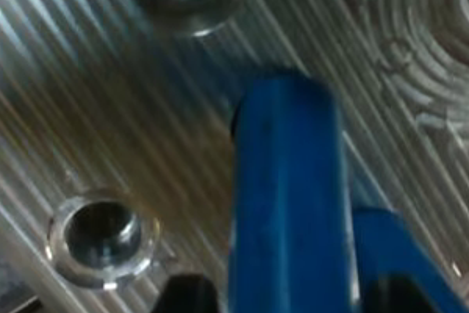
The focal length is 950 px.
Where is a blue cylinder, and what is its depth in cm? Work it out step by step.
Pixel: (293, 273)
Endpoints: (232, 251), (352, 251)
Apparent size = 352 - 232 = 120 px
Physical size ~ 1.4 cm
Distance = focal length * physical size / apparent size = 950 * 1.4 / 120 = 11.1 cm
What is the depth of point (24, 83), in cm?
15.3
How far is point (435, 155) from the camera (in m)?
0.170
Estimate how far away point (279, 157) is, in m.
0.131
